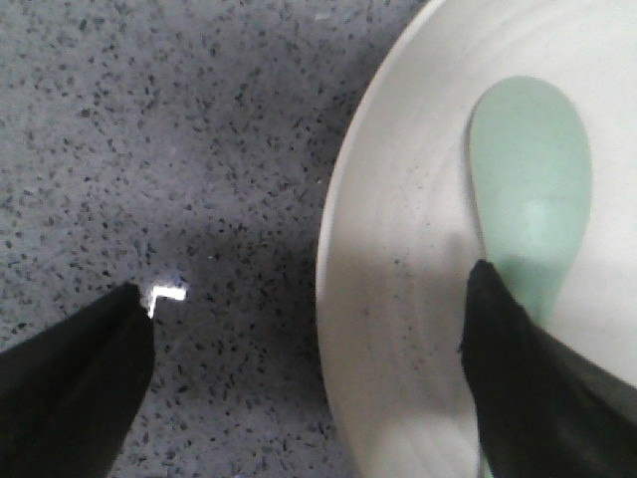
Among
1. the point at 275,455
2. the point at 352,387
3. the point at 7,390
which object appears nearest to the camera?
the point at 7,390

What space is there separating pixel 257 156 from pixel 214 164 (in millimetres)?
14

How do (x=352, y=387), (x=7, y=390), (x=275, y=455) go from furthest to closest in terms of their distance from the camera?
(x=275, y=455) > (x=352, y=387) > (x=7, y=390)

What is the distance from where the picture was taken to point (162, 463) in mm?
152

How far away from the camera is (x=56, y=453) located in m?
0.072

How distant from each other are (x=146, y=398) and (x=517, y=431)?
0.368 feet

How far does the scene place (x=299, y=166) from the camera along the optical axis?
0.512 ft

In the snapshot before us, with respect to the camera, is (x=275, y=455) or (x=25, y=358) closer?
(x=25, y=358)

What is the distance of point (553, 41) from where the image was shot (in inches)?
5.75

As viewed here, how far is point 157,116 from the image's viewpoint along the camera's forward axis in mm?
156

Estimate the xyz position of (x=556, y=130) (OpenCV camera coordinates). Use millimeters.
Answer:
(67, -24, 139)

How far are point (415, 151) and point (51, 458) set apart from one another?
0.116 m

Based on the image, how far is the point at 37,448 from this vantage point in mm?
68

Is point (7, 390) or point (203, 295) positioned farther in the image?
point (203, 295)

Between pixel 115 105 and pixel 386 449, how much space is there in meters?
0.131

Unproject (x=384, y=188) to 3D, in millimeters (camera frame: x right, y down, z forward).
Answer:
(19, -8, 144)

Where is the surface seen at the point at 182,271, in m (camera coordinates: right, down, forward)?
(-0.043, 0.017, 0.154)

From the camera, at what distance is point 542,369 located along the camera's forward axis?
0.266 ft

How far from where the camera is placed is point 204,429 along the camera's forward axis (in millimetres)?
153

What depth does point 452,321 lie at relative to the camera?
0.510 ft

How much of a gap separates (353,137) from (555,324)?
0.089 metres

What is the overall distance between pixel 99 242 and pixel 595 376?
13.7cm
